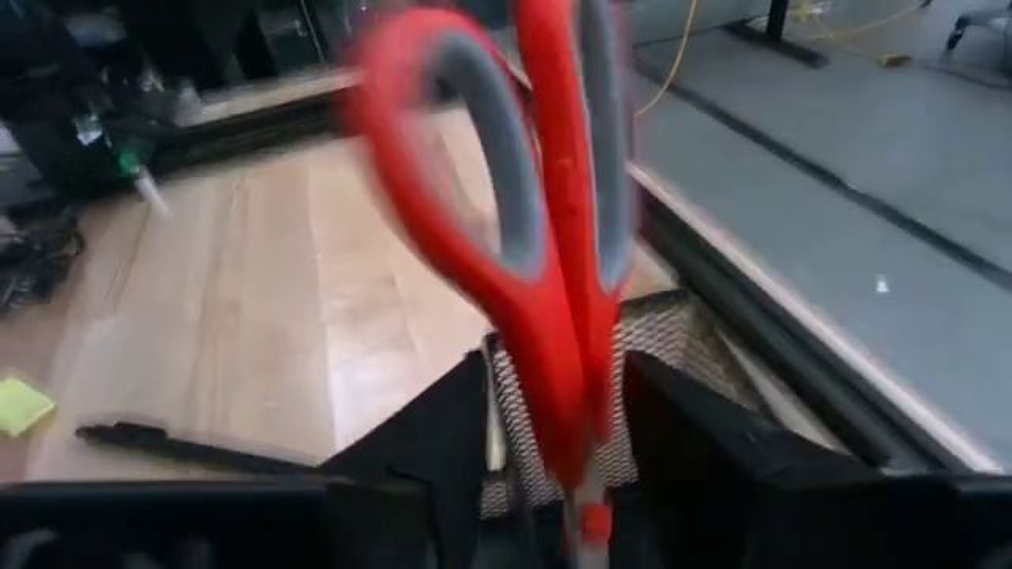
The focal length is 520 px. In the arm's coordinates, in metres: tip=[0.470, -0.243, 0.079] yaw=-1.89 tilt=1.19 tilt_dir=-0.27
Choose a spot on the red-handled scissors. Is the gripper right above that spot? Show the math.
Red-handled scissors: pixel (538, 237)
Going straight down, the gripper lands at: (565, 371)
Gap right in the picture ≈ -0.003 m
Gap up in the picture ≈ 0.001 m
Picture right, in the arm's axes = (cos(yaw), sin(yaw)) = (cos(-1.89), sin(-1.89)) = (-0.314, -0.949)
Picture up, in the arm's axes = (-sin(yaw), cos(yaw)) = (0.949, -0.314)
Move = gap right × picture right + gap up × picture up = -0.003 × (-0.314, -0.949) + 0.001 × (0.949, -0.314) = (0.002, 0.003) m
Goal = tip + move = (0.470, -0.243) + (0.002, 0.003) = (0.472, -0.240) m
Length of the move = √(0.002² + 0.003²) = 0.004 m
Lined up (within 0.02 m)? 0.004 < 0.02, so yes
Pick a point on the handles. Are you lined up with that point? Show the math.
Handles: pixel (563, 419)
Going straight down, the gripper lands at: (565, 371)
Gap right in the picture ≈ -0.002 m
Gap up in the picture ≈ -0.017 m
Picture right, in the arm's axes = (cos(yaw), sin(yaw)) = (cos(-1.89), sin(-1.89)) = (-0.314, -0.949)
Picture up, in the arm's axes = (-sin(yaw), cos(yaw)) = (0.949, -0.314)
Move = gap right × picture right + gap up × picture up = -0.002 × (-0.314, -0.949) + (-0.017) × (0.949, -0.314) = (-0.016, 0.007) m
Goal = tip + move = (0.470, -0.243) + (-0.016, 0.007) = (0.454, -0.236) m
Length of the move = √((-0.016)² + 0.007²) = 0.017 m
Lined up (within 0.02 m)? 0.017 < 0.02, so yes
